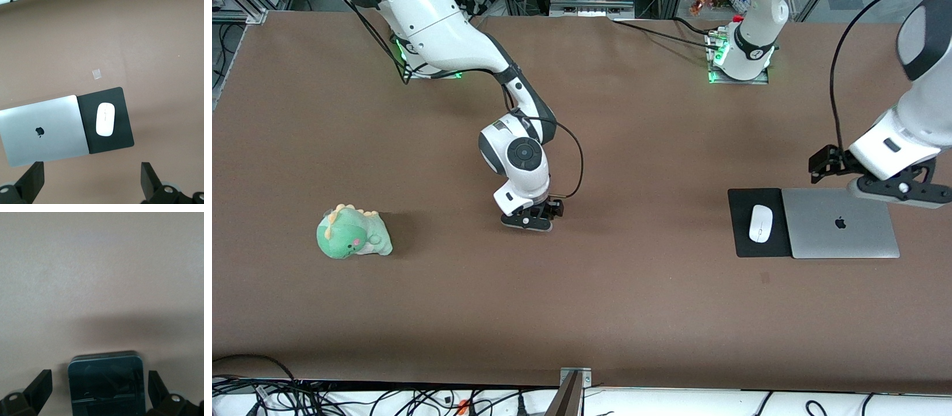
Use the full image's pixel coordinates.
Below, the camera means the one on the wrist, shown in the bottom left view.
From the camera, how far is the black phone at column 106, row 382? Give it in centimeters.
15.5cm from the camera.
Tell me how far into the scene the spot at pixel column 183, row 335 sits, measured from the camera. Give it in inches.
It's about 6.5in away.
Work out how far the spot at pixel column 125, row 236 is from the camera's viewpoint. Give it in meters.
It's about 0.160m away.
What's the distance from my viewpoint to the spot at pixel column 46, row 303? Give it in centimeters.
Close to 16.6cm.
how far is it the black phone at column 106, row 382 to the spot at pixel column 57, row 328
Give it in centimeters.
Best guess: 7.2cm.
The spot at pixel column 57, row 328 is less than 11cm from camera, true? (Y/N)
N
